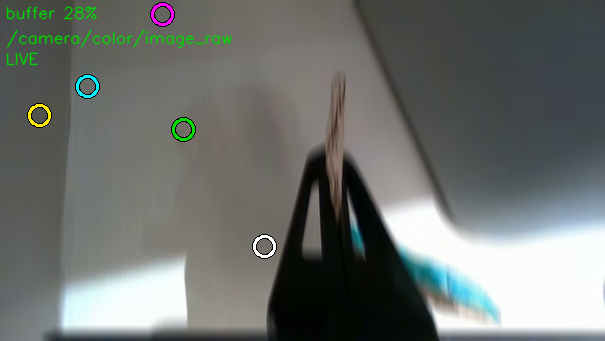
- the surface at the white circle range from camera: 18.5 cm
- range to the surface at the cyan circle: 22.0 cm
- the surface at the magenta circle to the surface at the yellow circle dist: 12.1 cm
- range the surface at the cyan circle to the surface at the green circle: 7.8 cm
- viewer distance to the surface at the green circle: 21.3 cm
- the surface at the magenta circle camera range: 25.6 cm
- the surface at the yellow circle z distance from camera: 20.6 cm
